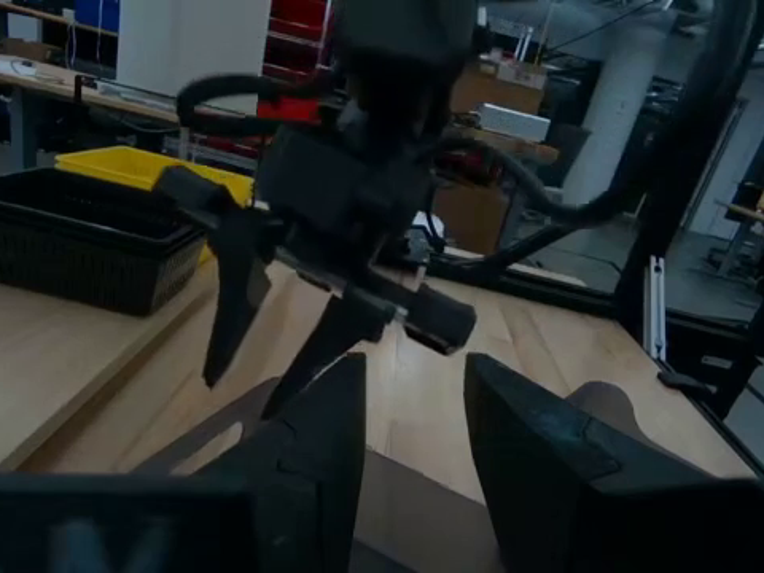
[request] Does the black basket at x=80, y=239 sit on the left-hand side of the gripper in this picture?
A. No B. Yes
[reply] B. Yes
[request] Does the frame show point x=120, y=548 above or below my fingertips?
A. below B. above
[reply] A. below
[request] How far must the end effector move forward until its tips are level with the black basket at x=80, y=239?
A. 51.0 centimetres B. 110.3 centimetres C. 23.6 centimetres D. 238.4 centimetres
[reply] C. 23.6 centimetres
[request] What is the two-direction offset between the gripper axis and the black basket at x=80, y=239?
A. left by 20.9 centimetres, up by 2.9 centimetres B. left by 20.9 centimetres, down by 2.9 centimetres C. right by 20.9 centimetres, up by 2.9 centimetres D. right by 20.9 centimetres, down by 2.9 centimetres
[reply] B. left by 20.9 centimetres, down by 2.9 centimetres
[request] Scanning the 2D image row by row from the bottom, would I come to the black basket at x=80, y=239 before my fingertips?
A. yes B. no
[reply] B. no
